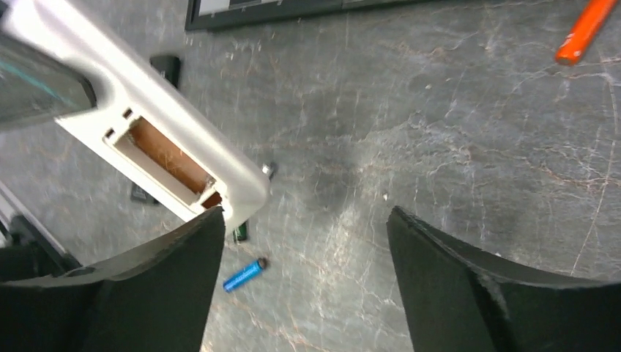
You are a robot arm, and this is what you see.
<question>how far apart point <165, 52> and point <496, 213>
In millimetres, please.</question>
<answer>I get 336 mm.</answer>
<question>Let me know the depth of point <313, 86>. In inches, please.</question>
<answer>Roughly 9.5 in from the viewpoint.</answer>
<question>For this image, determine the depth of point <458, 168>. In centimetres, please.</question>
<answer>Estimated at 19.0 cm.</answer>
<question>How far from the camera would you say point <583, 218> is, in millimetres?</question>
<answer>About 160 mm from the camera.</answer>
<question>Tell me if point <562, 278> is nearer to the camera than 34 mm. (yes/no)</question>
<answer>No</answer>
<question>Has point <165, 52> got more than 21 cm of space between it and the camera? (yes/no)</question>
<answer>Yes</answer>
